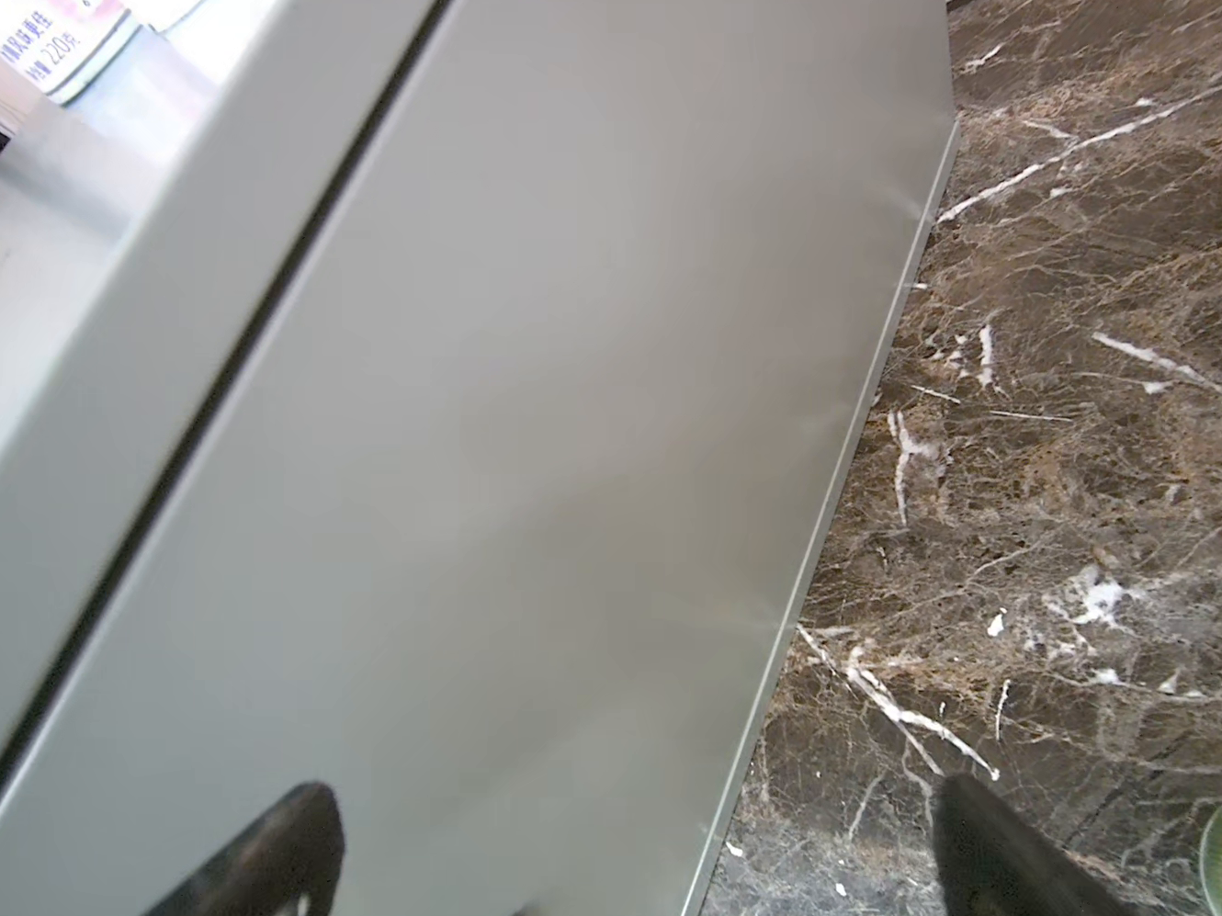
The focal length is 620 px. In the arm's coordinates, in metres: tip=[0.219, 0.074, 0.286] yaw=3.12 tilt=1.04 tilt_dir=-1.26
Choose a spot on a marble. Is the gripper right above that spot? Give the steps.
Marble: at (1165, 583)
Going straight down, the gripper lands at: (900, 806)
Offset right in the image ≈ 0.137 m
Offset up in the image ≈ 0.088 m
Image right, in the arm's axes = (cos(yaw), sin(yaw)) = (cos(3.12), sin(3.12)) = (-1.000, 0.022)
Image up, in the arm's axes = (-sin(yaw), cos(yaw)) = (-0.022, -1.000)
Move = offset right * image right + offset up * image up = 0.137 * (-1.000, 0.022) + 0.088 * (-0.022, -1.000) = (-0.139, -0.085) m
New position = tip + move = (0.219, 0.074) + (-0.139, -0.085) = (0.080, -0.011) m
Distance to move = sqrt((-0.139)^2 + (-0.085)^2) = 0.163 m
Lined up (within 0.02 m)? 0.163 >= 0.02, so no
